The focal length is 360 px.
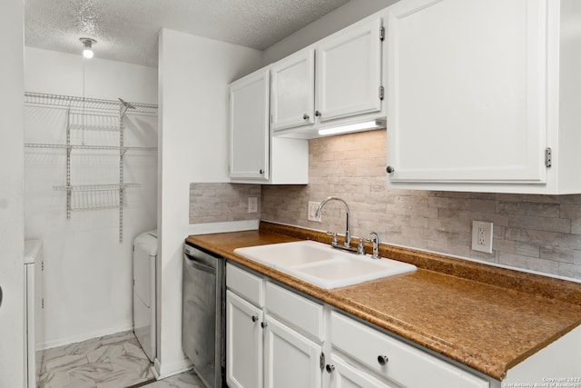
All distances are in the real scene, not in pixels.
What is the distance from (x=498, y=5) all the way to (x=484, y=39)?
0.10 m

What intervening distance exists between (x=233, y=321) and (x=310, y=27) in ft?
6.35

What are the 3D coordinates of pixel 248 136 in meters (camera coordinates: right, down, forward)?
(-0.29, -0.40, 2.50)

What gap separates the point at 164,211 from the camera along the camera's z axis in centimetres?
250

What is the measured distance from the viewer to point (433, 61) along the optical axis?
135 centimetres

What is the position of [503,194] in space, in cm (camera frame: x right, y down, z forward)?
(86, 0, 145)

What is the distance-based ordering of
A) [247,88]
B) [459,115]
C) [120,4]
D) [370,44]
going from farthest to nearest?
1. [247,88]
2. [120,4]
3. [370,44]
4. [459,115]

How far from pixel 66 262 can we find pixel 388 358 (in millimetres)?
2840

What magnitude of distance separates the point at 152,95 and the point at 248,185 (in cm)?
132

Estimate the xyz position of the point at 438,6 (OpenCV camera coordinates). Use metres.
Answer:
(0.55, -0.69, 1.34)

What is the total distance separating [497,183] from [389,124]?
0.49 m

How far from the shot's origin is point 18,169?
45.3 inches

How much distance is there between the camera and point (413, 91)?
1.43 meters

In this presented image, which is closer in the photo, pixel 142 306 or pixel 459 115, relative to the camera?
pixel 459 115

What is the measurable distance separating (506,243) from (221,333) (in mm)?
1568

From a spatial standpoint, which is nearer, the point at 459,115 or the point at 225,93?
the point at 459,115

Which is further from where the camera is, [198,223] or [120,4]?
[198,223]

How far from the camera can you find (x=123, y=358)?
2.74 metres

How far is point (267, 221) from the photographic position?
2.91 meters

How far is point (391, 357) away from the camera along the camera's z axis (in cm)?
110

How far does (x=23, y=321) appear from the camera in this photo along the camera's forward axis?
1.19 m

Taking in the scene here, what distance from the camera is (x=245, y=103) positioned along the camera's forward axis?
252 centimetres

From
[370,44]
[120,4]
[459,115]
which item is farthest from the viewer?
[120,4]
